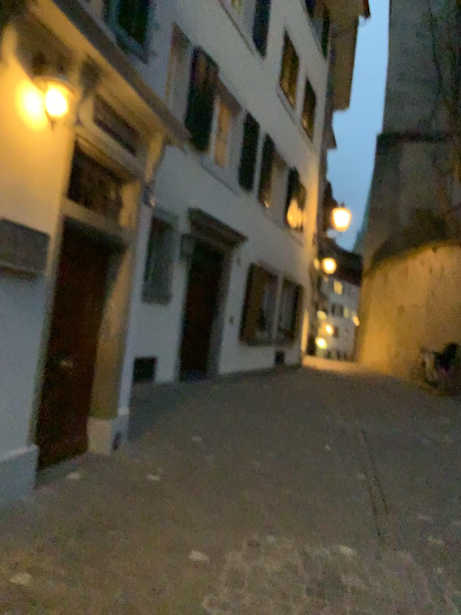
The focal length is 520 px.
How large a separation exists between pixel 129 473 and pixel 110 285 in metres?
1.62

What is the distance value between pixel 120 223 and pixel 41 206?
1330 millimetres

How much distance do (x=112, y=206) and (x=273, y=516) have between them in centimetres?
278

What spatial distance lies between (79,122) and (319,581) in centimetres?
320

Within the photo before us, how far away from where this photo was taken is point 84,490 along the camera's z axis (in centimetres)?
364

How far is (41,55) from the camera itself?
3.13 m

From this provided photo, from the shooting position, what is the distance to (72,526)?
307 centimetres

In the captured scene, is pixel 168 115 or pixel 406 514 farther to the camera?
pixel 168 115

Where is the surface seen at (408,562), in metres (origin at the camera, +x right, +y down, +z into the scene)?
(1.10, 1.61, 3.20)

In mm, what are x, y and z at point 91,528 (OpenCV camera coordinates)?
(-819, 1347, 3064)

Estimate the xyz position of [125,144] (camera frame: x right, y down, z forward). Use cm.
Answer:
(-86, -129, 425)

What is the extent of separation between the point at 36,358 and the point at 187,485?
1559 millimetres

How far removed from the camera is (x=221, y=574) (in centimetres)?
277

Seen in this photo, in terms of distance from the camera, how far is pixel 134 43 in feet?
13.5

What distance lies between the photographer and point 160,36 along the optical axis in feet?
14.9

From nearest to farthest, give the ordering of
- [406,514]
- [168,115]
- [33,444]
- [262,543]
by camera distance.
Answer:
1. [262,543]
2. [33,444]
3. [406,514]
4. [168,115]

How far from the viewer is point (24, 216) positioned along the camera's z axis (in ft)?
10.2

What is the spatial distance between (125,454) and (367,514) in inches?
82.8

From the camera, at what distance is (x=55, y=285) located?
12.1 ft

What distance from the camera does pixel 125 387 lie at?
474 cm

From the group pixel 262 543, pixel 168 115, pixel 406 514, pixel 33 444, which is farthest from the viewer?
pixel 168 115

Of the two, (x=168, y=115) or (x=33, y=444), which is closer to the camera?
(x=33, y=444)
